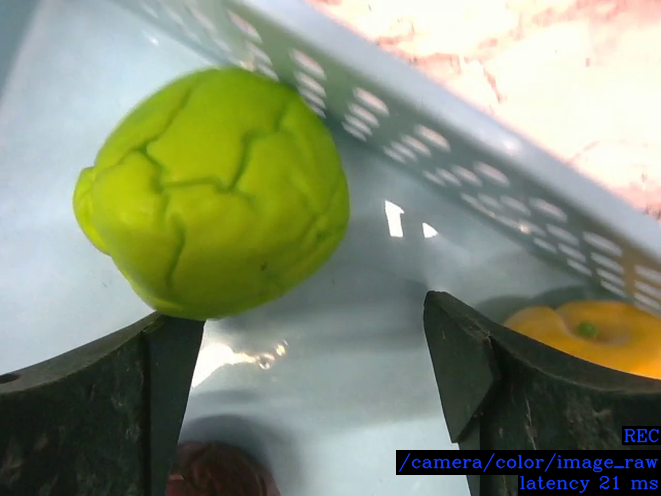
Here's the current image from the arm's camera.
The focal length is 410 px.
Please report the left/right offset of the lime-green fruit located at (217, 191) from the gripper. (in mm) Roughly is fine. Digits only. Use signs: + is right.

-19

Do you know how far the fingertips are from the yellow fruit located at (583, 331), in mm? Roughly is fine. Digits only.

96

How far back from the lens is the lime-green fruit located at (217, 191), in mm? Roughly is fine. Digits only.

91

